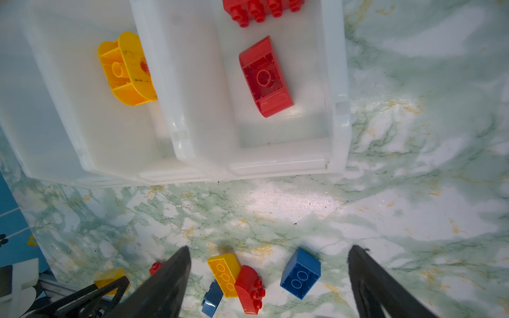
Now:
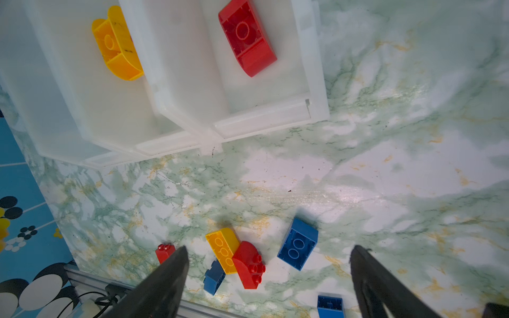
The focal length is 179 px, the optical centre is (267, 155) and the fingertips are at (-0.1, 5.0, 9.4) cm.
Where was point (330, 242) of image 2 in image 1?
[330, 272]
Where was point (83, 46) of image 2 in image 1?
[88, 72]
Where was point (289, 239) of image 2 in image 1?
[294, 271]
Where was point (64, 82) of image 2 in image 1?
[67, 112]
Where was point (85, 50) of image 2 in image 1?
[90, 76]
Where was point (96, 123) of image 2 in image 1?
[99, 153]
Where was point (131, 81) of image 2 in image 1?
[136, 106]
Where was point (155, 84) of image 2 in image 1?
[176, 133]
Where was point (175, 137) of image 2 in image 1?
[184, 171]
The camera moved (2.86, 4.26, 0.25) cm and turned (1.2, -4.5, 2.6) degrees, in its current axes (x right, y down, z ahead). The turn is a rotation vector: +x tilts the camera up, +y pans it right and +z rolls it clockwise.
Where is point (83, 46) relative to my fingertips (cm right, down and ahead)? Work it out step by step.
In image 1: (88, 72)
Lens distortion: small
Corrected for the turn = (88, 72) rotated by (-1.2, 4.5, -2.6) degrees = (112, 89)
Parallax in y = 89 − 46 = 43 px
Pixels from centre = 89 − 155 = -66 px
Depth = (focal length × move down − pixels from centre × move ahead) / parallax = (179 × 4.26 − (-66) × 0.25) / 43 = (762.54 − (-16.5)) / 43 = 779.04 / 43 = 18.1 cm
Right of the camera ≈ -18.8 cm
Down from the camera ≈ -10.3 cm
Offset = (right, down, depth) − fingertips = (-18.8, -10.3, 18.1) − (-0.1, 5.0, 9.4) = (-18.7, -15.3, 8.7) cm
Between the fingers? no
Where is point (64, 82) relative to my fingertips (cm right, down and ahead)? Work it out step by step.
In image 1: (67, 112)
Lens distortion: small
Corrected for the turn = (67, 112) rotated by (-1.2, 4.5, -2.6) degrees = (95, 127)
Parallax in y = 127 − 82 = 45 px
Pixels from centre = 127 − 155 = -28 px
Depth = (focal length × move down − pixels from centre × move ahead) / parallax = (179 × 4.26 − (-28) × 0.25) / 45 = (762.54 − (-7)) / 45 = 769.54 / 45 = 17.1 cm
Right of the camera ≈ -19.6 cm
Down from the camera ≈ -6.6 cm
Offset = (right, down, depth) − fingertips = (-19.6, -6.6, 17.1) − (-0.1, 5.0, 9.4) = (-19.5, -11.6, 7.7) cm
Between the fingers? no
